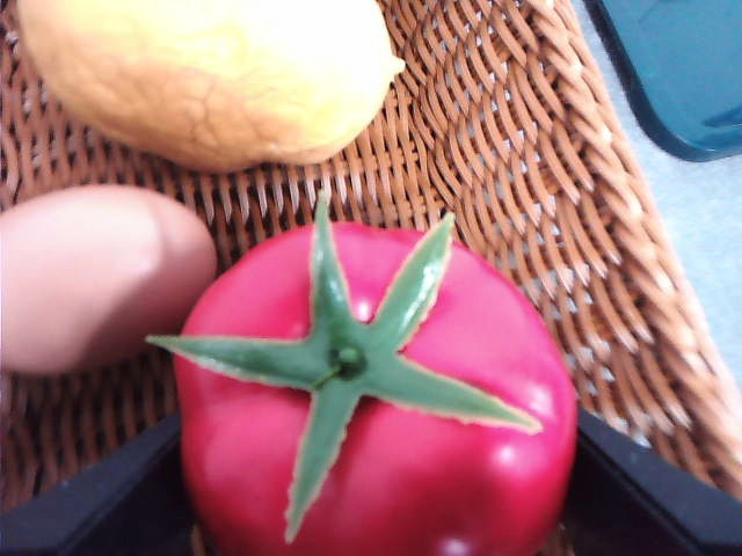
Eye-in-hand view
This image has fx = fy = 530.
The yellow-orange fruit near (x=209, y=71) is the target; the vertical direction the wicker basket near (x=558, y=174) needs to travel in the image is up.
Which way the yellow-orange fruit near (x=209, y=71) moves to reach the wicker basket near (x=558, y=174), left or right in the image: right.
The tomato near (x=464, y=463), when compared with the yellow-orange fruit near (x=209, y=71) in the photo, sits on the right.
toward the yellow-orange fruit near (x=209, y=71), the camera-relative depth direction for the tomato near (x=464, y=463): farther
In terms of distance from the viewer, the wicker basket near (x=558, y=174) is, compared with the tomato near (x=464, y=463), farther.
